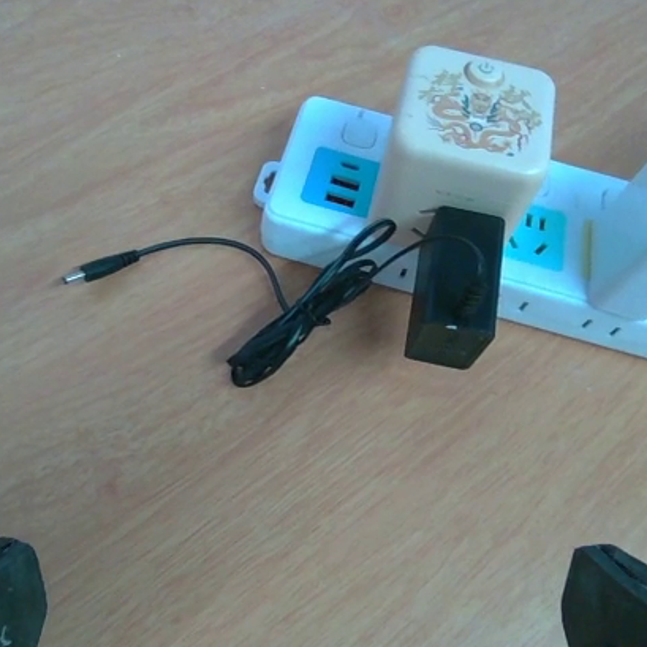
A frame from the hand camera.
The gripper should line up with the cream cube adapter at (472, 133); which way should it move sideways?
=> Right.
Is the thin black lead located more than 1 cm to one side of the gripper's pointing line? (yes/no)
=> Yes.
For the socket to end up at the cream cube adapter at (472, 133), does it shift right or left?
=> Right.
